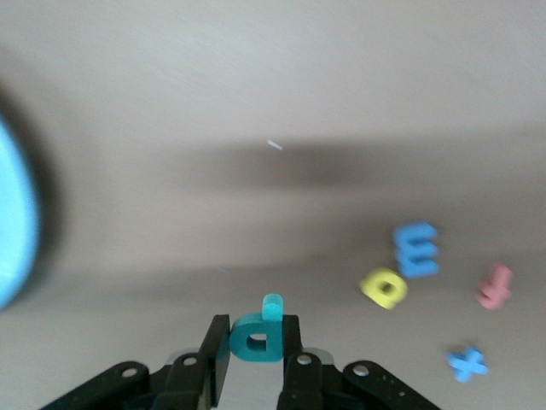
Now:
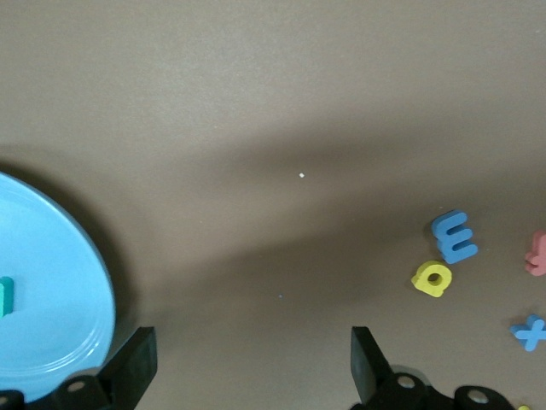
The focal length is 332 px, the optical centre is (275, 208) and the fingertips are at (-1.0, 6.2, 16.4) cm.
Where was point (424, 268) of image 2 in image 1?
[378, 275]
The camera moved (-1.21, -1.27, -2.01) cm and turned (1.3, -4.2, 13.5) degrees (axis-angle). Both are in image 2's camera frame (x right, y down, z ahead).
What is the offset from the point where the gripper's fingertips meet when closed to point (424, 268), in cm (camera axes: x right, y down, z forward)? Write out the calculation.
Same point in image 1: (378, 275)
Lens distortion: small
Corrected for the turn = (378, 275) rotated by (-1.3, 4.2, -13.5) degrees = (420, 255)
Shift in y = 255 - 268 = -13 px
Pixels from centre = 255 - 208 = 47 px
Depth = (focal length * move down - pixels from centre * move ahead) / shift = (332 * (-1.27) - 47 * (-2.01)) / (-13) = (-421.64 - (-94.47)) / (-13) = -327.17 / (-13) = 25.2 cm
Right of the camera = (x - centre x) * depth / focal length = (424 - 275) * 25.2 / 332 = 11.3 cm
Down from the camera = (y - centre y) * depth / focal length = (268 - 208) * 25.2 / 332 = 4.6 cm
Offset = (right, down, depth) - fingertips = (11.3, 4.6, 25.2) - (-1.0, 6.2, 16.4) = (12.3, -1.6, 8.8) cm
Would the fingertips close on that exact spot? no
